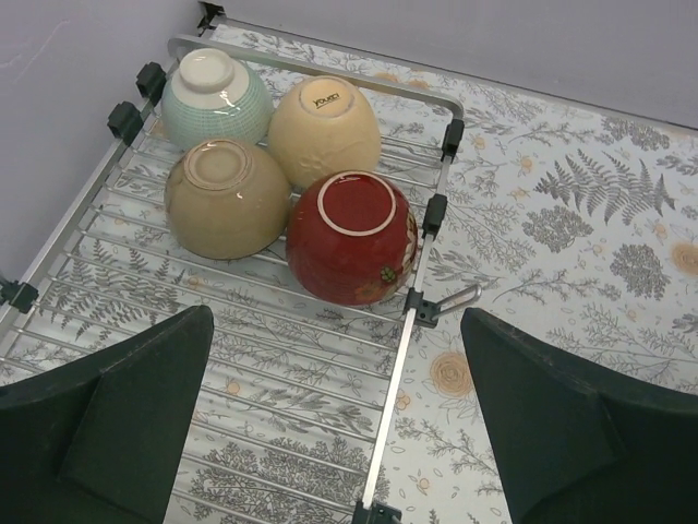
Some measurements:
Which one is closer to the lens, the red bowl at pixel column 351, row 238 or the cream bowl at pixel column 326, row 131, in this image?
red bowl
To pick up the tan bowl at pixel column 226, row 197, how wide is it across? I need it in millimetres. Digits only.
101
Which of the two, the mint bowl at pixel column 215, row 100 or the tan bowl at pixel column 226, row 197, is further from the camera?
mint bowl
